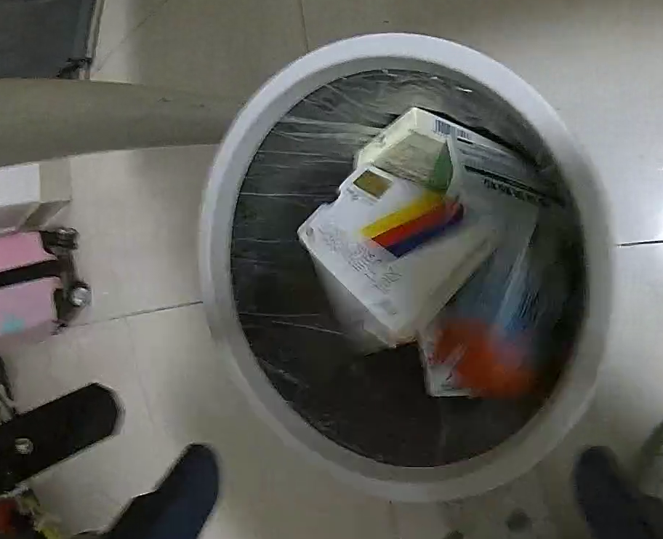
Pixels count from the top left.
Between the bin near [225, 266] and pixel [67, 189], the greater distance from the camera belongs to pixel [67, 189].
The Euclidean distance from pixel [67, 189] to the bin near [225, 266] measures 99.6 cm.
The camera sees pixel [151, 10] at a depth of 76.8 cm.
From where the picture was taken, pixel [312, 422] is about 28.5 cm away.
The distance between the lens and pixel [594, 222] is 15.9 cm.
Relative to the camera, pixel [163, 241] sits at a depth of 78.2 cm.
